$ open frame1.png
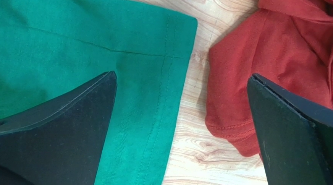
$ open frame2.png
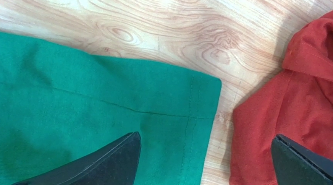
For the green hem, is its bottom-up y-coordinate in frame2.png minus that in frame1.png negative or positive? negative
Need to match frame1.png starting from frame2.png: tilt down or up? down
